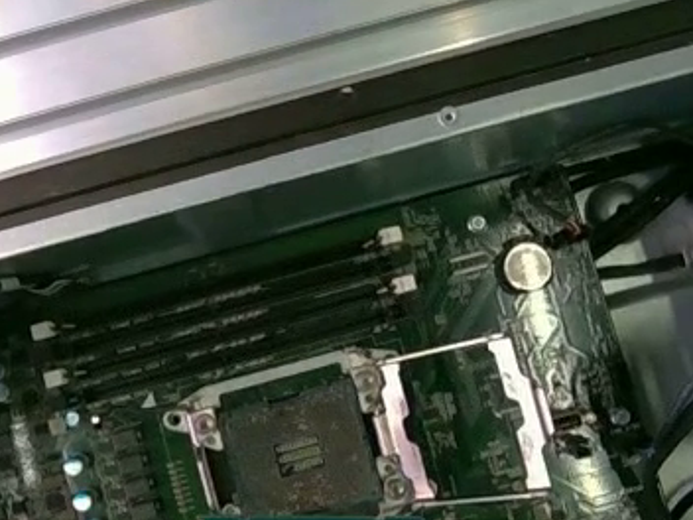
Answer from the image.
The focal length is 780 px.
Looking through the camera, pixel (199, 262) is about 33 cm away.
The distance separating pixel (111, 28) and pixel (34, 298) is roughly 13 cm.
The camera is separated from pixel (56, 14) by 36 cm.
From where the picture was taken, pixel (524, 62) is about 19 cm away.
Measured point to point, pixel (54, 363) and pixel (56, 14) are 17 cm apart.
In camera coordinates, pixel (34, 298) has a depth of 31 cm.
